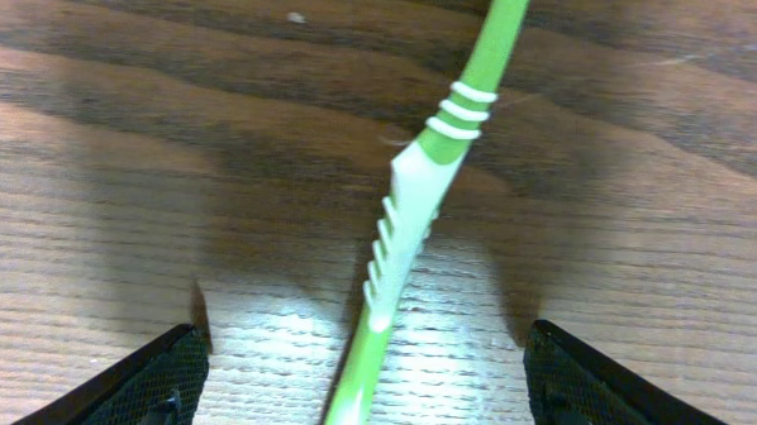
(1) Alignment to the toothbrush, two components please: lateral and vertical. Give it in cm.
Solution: right: 1.3 centimeters and up: 4.5 centimeters
